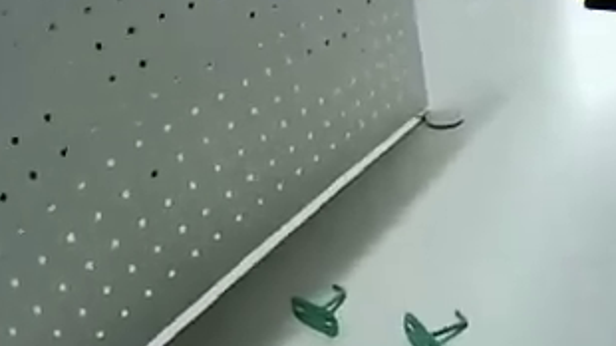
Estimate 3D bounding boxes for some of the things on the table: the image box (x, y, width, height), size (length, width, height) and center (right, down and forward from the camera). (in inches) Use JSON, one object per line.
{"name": "green plastic hook", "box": [290, 284, 58, 54], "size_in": [1.6, 1.3, 0.8], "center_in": [0.5, 4.0, 11.6]}

